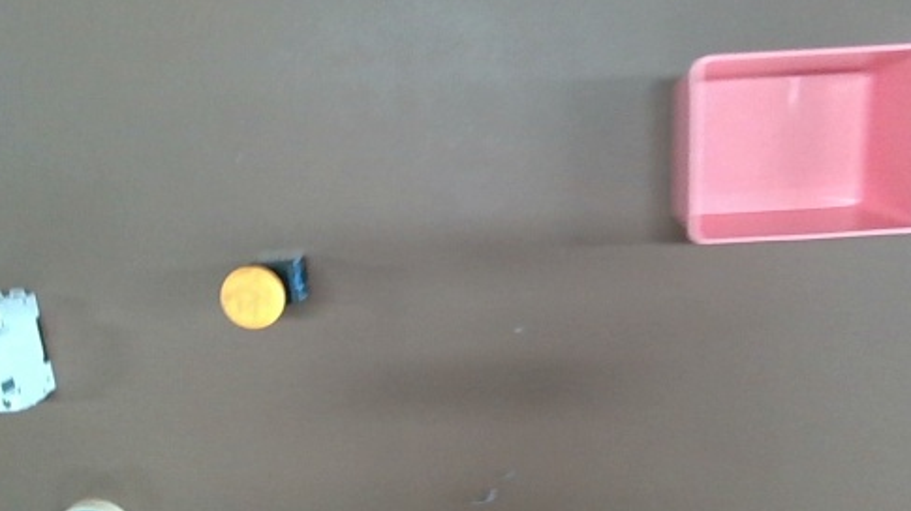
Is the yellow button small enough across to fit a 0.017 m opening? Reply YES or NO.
NO.
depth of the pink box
0.491 m, roughly.
